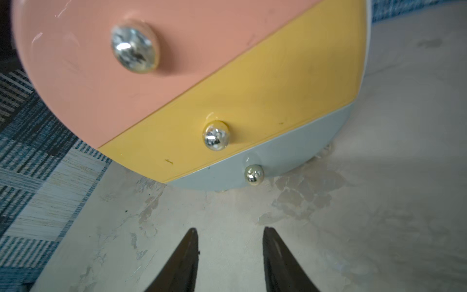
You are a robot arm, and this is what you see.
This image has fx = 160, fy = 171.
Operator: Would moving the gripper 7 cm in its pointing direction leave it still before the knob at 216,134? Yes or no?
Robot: no
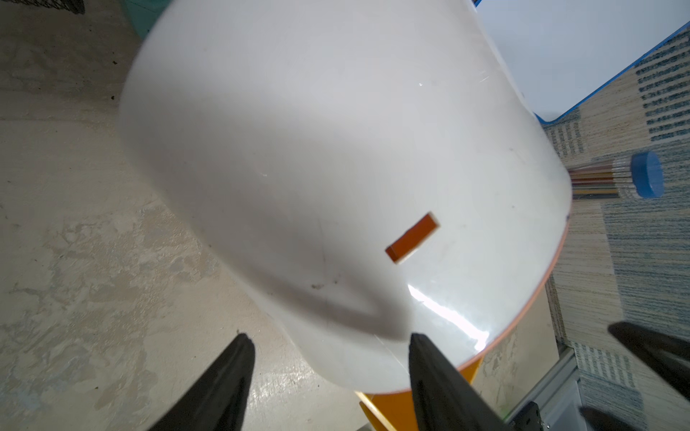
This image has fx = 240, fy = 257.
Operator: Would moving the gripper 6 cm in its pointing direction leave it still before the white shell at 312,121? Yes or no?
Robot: no
